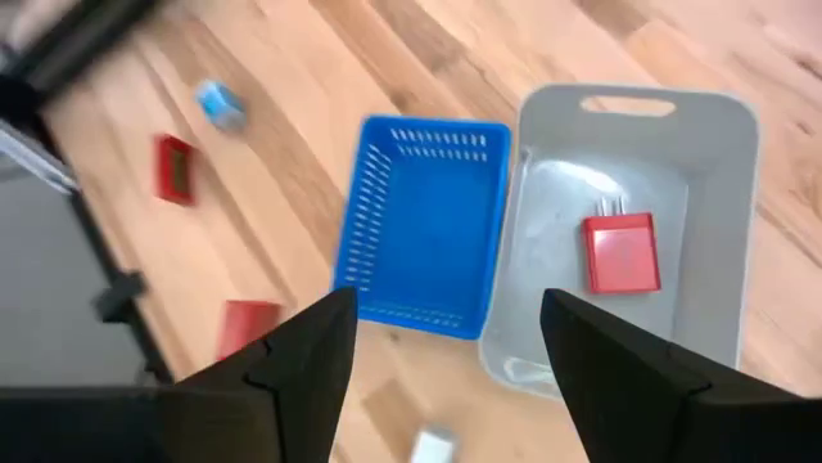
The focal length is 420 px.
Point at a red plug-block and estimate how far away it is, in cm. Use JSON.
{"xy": [622, 252], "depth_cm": 29.3}
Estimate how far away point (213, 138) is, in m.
0.426
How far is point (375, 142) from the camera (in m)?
0.335
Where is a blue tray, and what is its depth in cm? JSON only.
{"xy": [424, 225], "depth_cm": 35.7}
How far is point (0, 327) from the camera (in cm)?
44.5
